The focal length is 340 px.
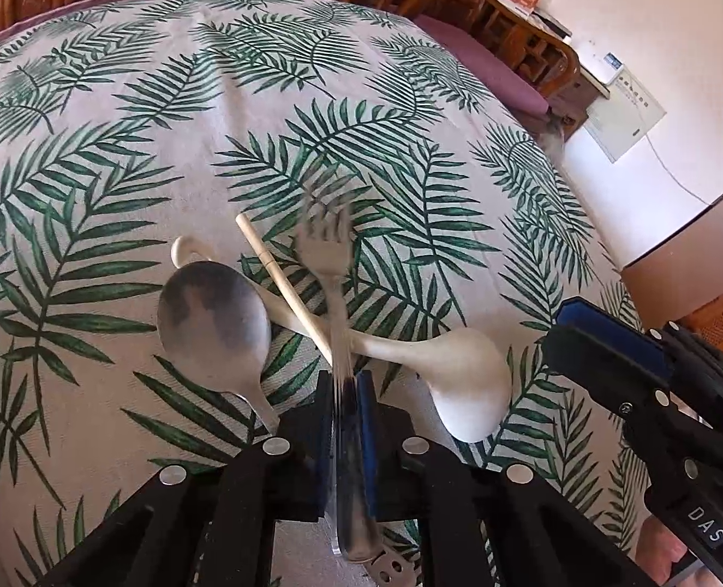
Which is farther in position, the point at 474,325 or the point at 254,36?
the point at 254,36

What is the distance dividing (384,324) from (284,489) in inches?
3.86

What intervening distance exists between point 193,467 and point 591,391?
0.473 feet

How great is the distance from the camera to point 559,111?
3.733 feet

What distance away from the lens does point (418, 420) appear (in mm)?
141

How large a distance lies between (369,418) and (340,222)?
4.32 inches

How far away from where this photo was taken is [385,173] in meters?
0.20

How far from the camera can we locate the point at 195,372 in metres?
0.11

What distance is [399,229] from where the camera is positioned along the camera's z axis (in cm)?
18.6

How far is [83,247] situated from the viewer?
11.3 cm

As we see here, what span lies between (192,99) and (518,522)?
0.26 meters

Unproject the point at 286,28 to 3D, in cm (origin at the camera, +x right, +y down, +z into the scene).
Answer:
(-7.6, -28.5, 26.9)

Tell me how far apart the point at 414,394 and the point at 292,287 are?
7.2cm

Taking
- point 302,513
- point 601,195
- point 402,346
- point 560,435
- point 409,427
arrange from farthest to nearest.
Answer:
point 601,195, point 560,435, point 402,346, point 409,427, point 302,513

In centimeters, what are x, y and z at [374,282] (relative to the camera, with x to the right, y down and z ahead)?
(0.6, -0.5, 16.3)

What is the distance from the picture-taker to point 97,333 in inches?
4.08

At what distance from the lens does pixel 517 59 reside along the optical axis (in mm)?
912

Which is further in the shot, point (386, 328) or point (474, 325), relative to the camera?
point (474, 325)

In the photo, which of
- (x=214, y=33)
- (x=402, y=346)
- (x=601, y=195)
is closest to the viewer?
(x=402, y=346)

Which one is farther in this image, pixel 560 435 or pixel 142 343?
pixel 560 435

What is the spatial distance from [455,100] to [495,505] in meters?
0.36

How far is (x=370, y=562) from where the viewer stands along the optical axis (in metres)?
0.10

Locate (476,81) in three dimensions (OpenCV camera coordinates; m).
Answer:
(0.164, -0.296, 0.381)
